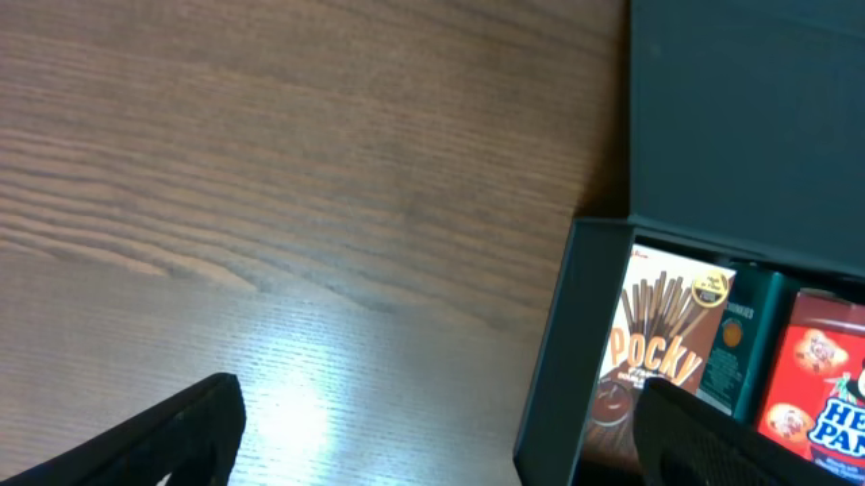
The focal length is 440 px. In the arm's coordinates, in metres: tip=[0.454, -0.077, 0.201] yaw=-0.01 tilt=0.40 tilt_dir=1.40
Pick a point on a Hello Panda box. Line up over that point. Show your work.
Hello Panda box: at (812, 417)
Where the gripper would land: (414, 272)
Error right in the image ≈ 0.212 m
Error up in the image ≈ -0.068 m
Image right, in the arm's axes = (cos(yaw), sin(yaw)) = (cos(-0.01), sin(-0.01)) = (1.000, -0.010)
Image up, in the arm's axes = (-sin(yaw), cos(yaw)) = (0.010, 1.000)
Move = error right · image right + error up · image up = 0.212 · (1.000, -0.010) + (-0.068) · (0.010, 1.000) = (0.211, -0.070) m
Target = tip + move = (0.454, -0.077) + (0.211, -0.070) = (0.665, -0.147) m
Length of the move = √(0.211² + (-0.070)²) = 0.222 m
Lined up to begin with (within 0.02 m)? 0.222 ≥ 0.02, so no
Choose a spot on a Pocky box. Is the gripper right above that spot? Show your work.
Pocky box: at (677, 285)
Where the gripper would land: (414, 272)
Error right in the image ≈ 0.169 m
Error up in the image ≈ -0.004 m
Image right, in the arm's axes = (cos(yaw), sin(yaw)) = (cos(-0.01), sin(-0.01)) = (1.000, -0.010)
Image up, in the arm's axes = (-sin(yaw), cos(yaw)) = (0.010, 1.000)
Move = error right · image right + error up · image up = 0.169 · (1.000, -0.010) + (-0.004) · (0.010, 1.000) = (0.169, -0.006) m
Target = tip + move = (0.454, -0.077) + (0.169, -0.006) = (0.623, -0.083) m
Length of the move = √(0.169² + (-0.006)²) = 0.169 m
Lined up (within 0.02 m)? 0.169 ≥ 0.02, so no
